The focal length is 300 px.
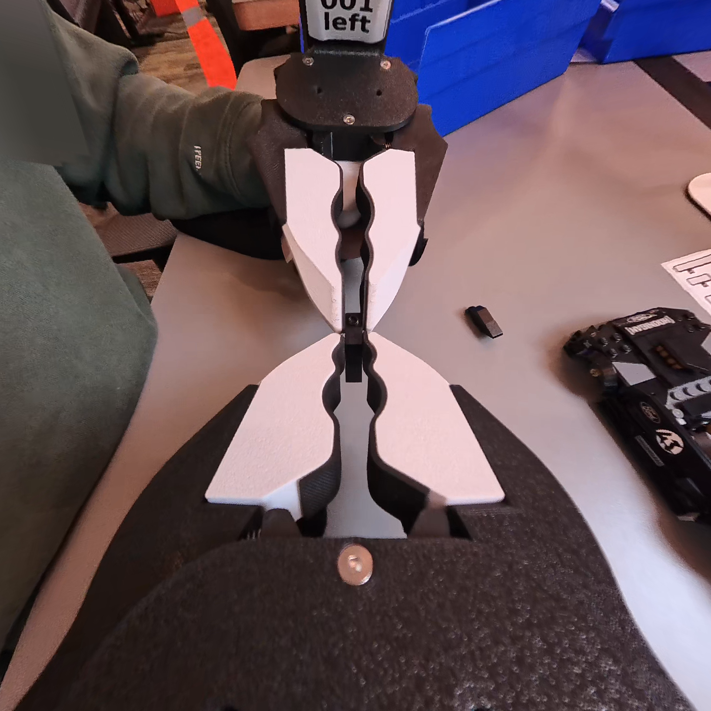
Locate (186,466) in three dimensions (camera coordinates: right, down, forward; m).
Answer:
(-0.040, 0.026, 0.070)

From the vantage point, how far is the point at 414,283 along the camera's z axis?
25.0cm

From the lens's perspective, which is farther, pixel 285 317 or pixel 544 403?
pixel 285 317

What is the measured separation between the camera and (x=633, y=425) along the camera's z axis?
0.562ft

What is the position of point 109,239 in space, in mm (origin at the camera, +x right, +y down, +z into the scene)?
(-319, -151, 387)

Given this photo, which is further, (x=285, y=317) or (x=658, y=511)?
(x=285, y=317)

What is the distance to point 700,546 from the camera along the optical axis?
0.150 meters

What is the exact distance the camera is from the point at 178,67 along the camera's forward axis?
2492 mm

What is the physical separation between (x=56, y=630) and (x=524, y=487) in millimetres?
244

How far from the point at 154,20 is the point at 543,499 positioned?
5.151 metres

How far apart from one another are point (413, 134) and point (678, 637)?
0.269 metres

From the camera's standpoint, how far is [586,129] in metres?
0.331

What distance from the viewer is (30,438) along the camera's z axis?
160 millimetres

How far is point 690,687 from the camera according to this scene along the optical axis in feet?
0.419

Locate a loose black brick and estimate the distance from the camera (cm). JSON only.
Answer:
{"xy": [484, 322], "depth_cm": 21.1}

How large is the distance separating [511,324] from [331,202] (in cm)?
15.9

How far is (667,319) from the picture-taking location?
17.9cm

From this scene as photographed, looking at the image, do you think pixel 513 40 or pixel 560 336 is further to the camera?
pixel 513 40
